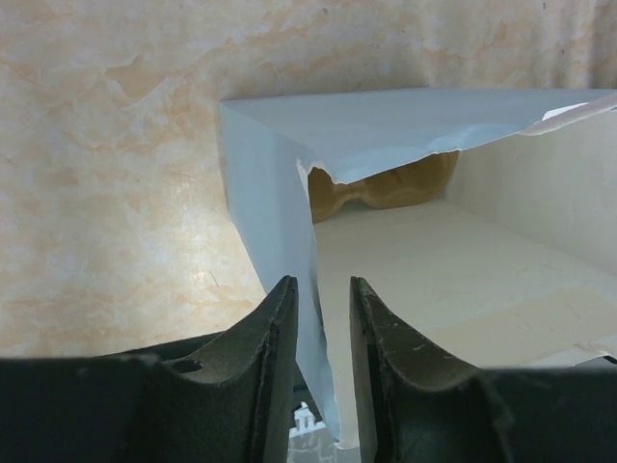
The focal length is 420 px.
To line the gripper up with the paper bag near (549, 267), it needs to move 151 millimeters to the right.
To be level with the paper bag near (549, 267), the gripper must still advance 79 millimeters.
